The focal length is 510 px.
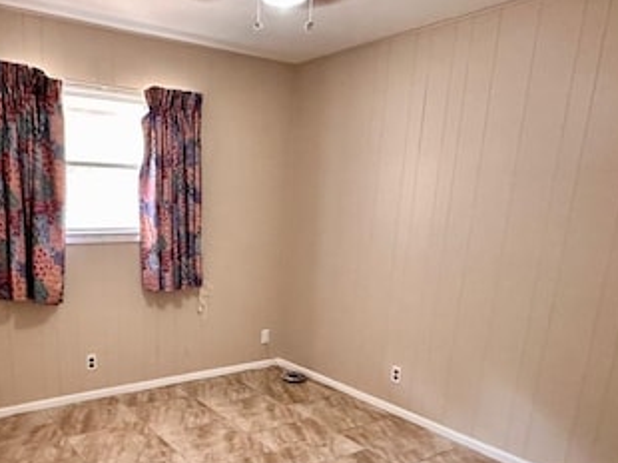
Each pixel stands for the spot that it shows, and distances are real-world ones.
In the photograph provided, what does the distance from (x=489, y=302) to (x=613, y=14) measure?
1.39 m

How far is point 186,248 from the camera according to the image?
12.0 ft

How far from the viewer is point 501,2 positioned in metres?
3.12

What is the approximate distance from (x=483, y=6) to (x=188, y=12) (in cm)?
158

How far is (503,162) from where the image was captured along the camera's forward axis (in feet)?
10.1

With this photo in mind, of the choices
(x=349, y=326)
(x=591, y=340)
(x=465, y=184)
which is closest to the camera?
(x=591, y=340)

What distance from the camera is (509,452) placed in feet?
9.57

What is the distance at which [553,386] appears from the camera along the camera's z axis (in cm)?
280

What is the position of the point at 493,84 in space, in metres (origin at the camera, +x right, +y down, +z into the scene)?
(0.92, -0.72, 3.14)

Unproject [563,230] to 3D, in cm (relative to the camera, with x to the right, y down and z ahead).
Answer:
(120, 4, 283)

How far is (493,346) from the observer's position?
3.05 m

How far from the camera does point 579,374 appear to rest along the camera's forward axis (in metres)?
2.73

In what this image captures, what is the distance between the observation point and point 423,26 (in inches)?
136

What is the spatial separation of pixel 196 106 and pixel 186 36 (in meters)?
0.43

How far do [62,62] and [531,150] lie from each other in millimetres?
2658

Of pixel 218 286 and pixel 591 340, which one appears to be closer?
pixel 591 340

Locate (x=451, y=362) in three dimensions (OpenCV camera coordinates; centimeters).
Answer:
(83, 82, 322)

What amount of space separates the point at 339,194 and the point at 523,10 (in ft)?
4.75

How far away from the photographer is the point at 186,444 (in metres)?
2.76

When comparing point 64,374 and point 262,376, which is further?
point 262,376

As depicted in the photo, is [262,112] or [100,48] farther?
[262,112]

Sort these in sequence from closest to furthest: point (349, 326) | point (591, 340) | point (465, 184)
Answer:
point (591, 340) → point (465, 184) → point (349, 326)

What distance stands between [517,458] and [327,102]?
2.65 metres
